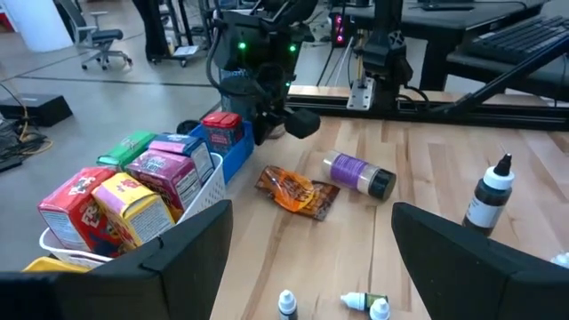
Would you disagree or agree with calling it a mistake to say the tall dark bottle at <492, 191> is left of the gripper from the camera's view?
Agree.
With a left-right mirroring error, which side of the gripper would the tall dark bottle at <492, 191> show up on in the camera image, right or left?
Left.
